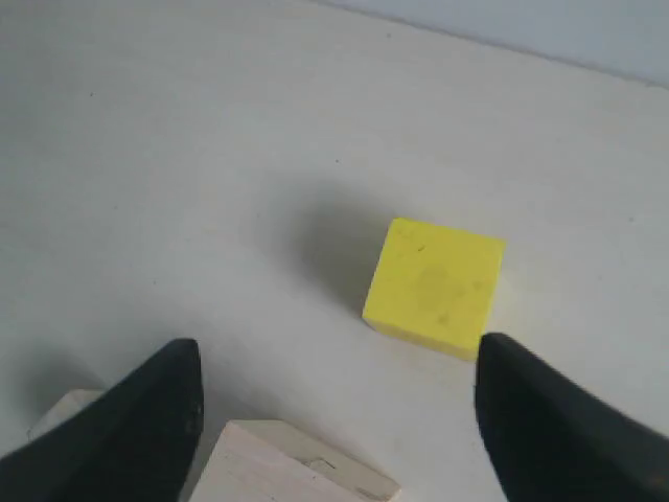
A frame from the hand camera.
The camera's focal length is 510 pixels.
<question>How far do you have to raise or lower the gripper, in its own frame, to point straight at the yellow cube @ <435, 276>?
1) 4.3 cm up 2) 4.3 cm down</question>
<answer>2)</answer>
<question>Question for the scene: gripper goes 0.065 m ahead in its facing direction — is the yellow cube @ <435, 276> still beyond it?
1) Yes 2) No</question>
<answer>1)</answer>
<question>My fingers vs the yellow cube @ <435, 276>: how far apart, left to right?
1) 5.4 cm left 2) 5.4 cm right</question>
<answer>2)</answer>
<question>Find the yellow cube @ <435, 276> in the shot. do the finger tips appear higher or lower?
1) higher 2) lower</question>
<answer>2)</answer>
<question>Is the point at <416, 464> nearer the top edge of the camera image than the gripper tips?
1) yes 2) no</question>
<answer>2)</answer>
